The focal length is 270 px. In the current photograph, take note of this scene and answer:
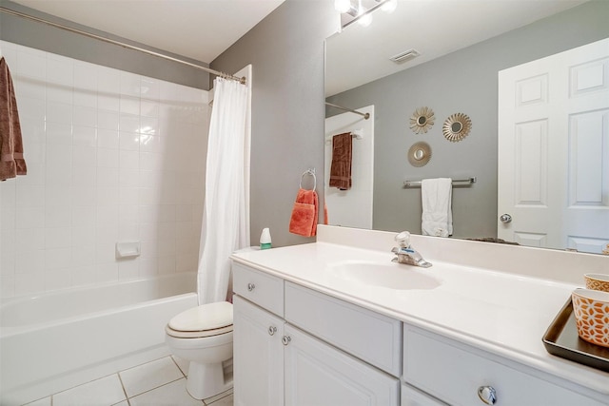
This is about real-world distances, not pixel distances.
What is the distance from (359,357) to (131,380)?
161cm

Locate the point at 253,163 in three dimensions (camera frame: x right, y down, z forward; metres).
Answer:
(-0.39, -0.31, 2.05)

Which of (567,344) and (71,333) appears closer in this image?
(567,344)

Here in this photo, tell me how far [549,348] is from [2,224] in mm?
2789

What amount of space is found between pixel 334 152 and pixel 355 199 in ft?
0.95

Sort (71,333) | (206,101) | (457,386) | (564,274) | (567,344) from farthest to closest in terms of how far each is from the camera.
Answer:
(206,101), (71,333), (564,274), (457,386), (567,344)

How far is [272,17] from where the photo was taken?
1863 mm

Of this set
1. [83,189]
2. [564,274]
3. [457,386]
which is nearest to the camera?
[457,386]

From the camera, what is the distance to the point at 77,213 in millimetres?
2059

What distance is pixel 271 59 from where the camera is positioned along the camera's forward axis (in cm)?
188

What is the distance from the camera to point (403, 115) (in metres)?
1.19

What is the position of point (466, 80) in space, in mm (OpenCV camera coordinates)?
(613, -464, 1008)

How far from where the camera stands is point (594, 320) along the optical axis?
0.43 metres

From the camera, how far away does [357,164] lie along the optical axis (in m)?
1.38

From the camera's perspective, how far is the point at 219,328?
1.39 m

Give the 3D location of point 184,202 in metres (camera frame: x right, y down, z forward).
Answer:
(-1.17, -0.01, 2.59)

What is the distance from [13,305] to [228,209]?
1518 mm

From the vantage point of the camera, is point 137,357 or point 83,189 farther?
point 83,189

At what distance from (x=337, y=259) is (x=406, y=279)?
11.4 inches

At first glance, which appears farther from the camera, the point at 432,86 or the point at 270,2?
the point at 270,2

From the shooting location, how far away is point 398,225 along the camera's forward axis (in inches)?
47.1

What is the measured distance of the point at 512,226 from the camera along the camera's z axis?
0.90 m

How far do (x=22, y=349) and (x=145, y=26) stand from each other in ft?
7.39
